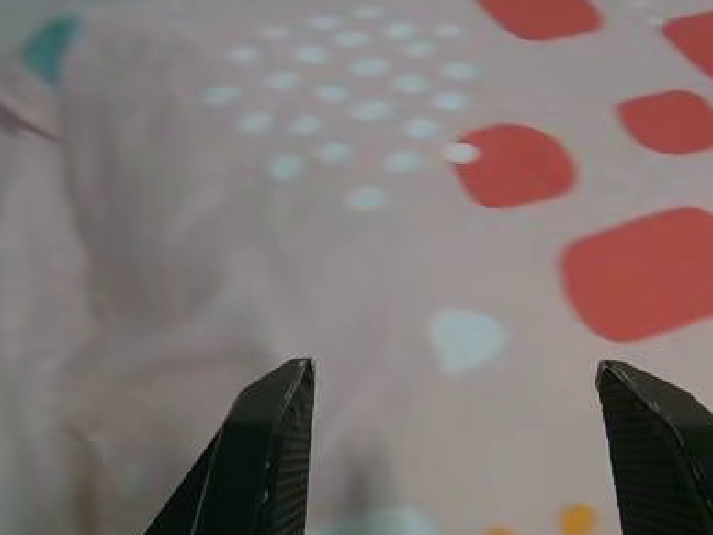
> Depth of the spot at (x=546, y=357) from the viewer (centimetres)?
24.0
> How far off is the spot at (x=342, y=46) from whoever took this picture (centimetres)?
33.2
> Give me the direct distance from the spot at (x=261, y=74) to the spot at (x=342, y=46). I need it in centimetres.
3.9
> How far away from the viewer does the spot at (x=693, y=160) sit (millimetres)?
286
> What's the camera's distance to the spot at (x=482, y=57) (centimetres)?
32.5
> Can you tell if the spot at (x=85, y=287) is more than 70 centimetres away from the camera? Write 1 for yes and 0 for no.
0
